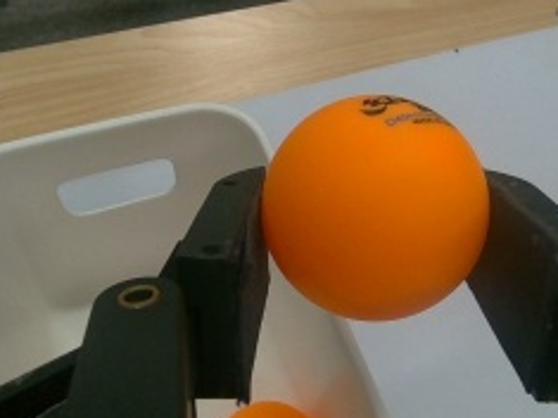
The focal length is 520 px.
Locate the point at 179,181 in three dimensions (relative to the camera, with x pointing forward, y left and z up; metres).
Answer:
(0.200, 0.038, 0.010)

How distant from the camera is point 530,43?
1.149ft

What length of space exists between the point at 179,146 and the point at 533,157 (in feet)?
0.71

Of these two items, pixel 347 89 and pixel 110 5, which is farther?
pixel 110 5

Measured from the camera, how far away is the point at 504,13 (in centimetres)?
40.1

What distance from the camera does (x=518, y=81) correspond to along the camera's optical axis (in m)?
0.33

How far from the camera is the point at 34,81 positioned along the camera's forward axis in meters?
0.33

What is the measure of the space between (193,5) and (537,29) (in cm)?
117.6

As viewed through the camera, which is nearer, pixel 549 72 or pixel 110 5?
pixel 549 72

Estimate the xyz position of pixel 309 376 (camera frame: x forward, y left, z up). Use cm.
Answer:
(18.5, -1.1, -6.0)

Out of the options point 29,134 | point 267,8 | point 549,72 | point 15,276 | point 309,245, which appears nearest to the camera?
point 309,245

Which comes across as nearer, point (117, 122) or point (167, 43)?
point (117, 122)

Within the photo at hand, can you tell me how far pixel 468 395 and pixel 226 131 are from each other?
158mm

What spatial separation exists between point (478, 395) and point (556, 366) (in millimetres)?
170

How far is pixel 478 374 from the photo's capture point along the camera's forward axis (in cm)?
23.1

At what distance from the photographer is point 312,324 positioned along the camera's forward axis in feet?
0.55

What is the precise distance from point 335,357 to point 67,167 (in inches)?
4.23

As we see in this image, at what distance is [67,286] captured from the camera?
0.723 feet

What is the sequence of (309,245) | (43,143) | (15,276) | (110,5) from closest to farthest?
1. (309,245)
2. (43,143)
3. (15,276)
4. (110,5)

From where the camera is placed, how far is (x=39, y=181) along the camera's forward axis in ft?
0.58

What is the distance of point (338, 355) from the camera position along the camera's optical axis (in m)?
0.15

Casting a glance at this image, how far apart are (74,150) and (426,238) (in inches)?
5.12

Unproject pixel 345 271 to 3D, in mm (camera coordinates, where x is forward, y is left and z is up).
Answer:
(84, -11, -10)
